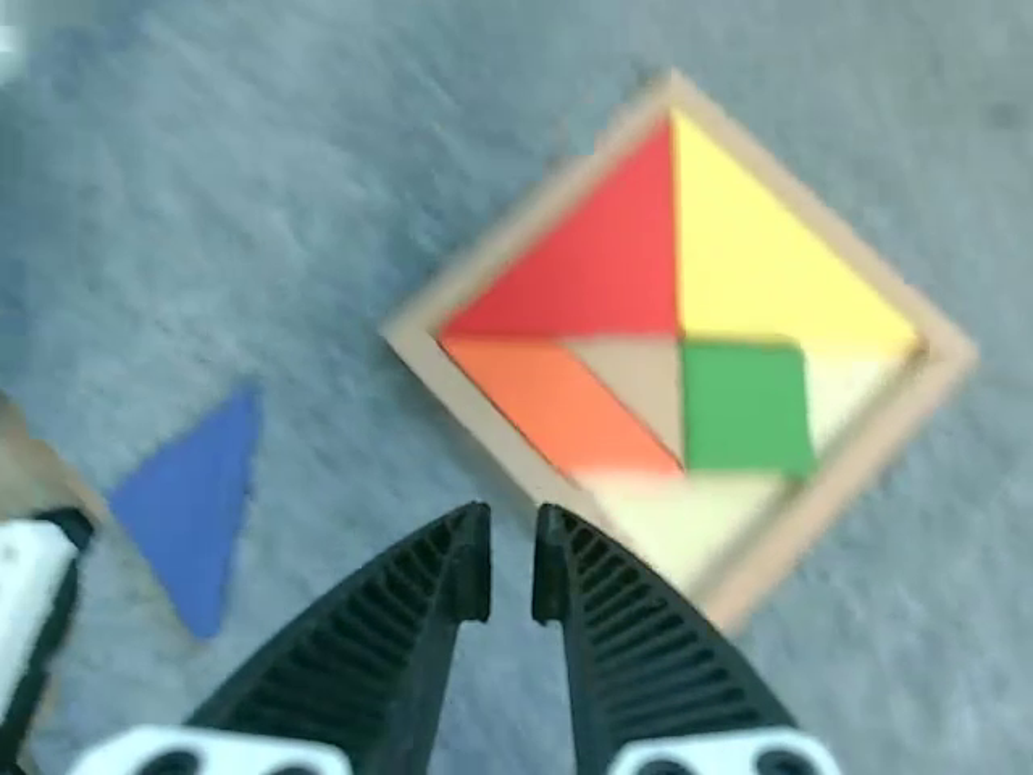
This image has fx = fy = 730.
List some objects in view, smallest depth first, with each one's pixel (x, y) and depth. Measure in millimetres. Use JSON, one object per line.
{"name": "green square block", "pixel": [744, 409], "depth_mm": 200}
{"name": "blue triangle block", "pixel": [183, 509], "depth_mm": 200}
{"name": "yellow triangle block", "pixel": [681, 527], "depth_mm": 201}
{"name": "wooden puzzle tray", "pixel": [672, 344], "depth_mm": 203}
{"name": "red triangle block", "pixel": [609, 267], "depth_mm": 207}
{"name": "yellow triangle block", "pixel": [749, 267], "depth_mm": 208}
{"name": "yellow triangle block", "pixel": [840, 388], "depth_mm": 210}

